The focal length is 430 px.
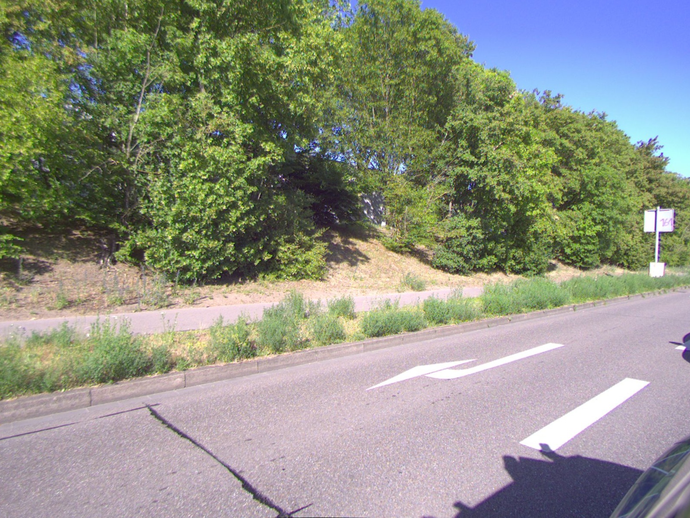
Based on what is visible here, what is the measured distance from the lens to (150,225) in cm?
1045

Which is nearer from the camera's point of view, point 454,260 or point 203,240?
point 203,240

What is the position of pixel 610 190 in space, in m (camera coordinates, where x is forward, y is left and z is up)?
(28.10, -16.77, 4.17)

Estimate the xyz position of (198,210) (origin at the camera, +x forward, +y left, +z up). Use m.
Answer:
(10.51, 3.68, 1.17)

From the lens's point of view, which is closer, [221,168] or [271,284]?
[221,168]

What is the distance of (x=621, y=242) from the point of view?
33.7 metres

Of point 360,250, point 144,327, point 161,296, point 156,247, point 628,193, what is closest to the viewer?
point 144,327

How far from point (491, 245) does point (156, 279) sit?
14.6 meters

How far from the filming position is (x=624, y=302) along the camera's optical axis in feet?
50.8

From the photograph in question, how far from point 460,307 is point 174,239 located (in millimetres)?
6698

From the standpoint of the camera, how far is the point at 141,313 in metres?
8.13

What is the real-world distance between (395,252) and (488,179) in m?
4.71

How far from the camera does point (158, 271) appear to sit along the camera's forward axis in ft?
31.8

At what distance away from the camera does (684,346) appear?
7685 millimetres

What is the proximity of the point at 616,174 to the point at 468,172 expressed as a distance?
48.6ft

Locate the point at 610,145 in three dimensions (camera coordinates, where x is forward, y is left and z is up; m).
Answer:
(28.57, -17.02, 7.02)

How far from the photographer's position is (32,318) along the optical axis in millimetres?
7157

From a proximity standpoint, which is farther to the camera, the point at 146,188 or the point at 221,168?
the point at 221,168

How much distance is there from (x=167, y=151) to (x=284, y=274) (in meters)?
4.52

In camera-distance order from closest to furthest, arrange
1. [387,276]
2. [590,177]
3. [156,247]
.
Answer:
[156,247]
[387,276]
[590,177]

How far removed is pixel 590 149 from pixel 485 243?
1746 cm

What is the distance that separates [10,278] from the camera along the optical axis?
834 centimetres

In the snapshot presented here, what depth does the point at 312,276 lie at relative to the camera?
1322 centimetres
